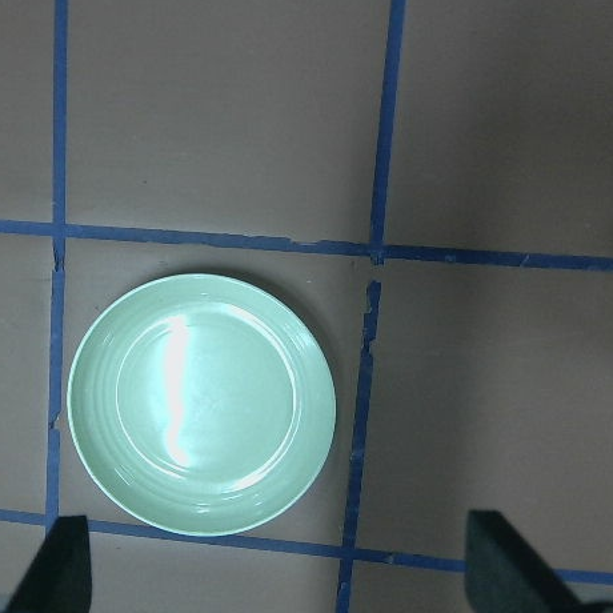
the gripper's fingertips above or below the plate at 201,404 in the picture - below
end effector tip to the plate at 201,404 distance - 324 millimeters
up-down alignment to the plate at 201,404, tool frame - 54 millimeters down
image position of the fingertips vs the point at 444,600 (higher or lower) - higher
